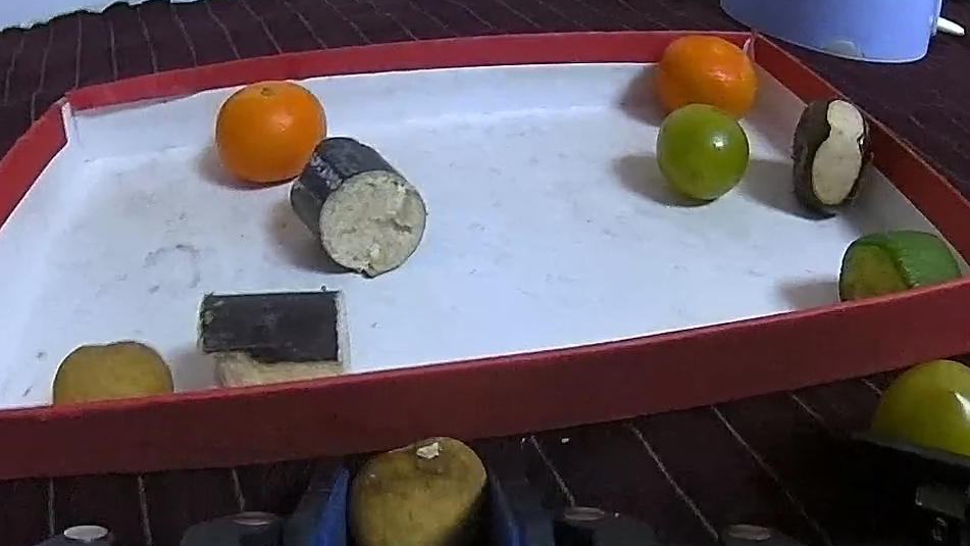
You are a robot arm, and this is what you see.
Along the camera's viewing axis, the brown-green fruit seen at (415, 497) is 0.13 meters out.
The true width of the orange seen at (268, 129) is 0.04 meters.
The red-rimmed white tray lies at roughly 0.22 meters from the camera.
